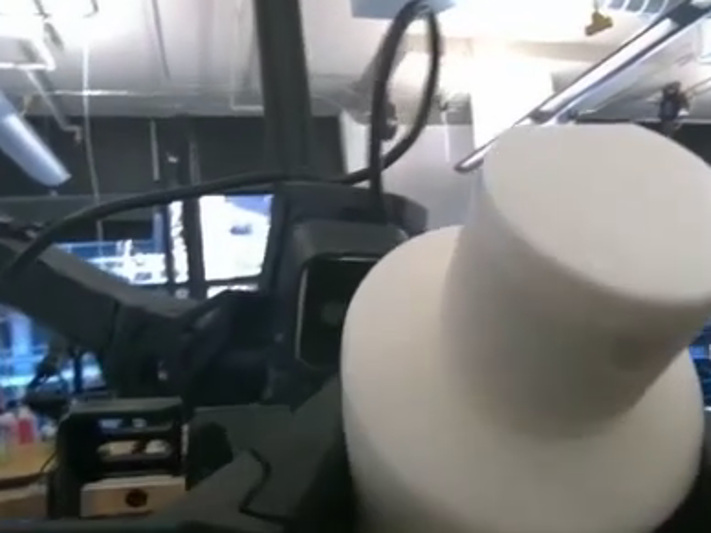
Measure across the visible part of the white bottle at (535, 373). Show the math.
Real size ~ 4.6 cm
Endpoints: (341, 373), (695, 373)
Size in pixels = 695 - 341 = 354 px
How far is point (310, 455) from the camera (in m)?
0.079
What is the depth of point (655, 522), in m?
0.070
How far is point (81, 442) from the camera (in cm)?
17.8
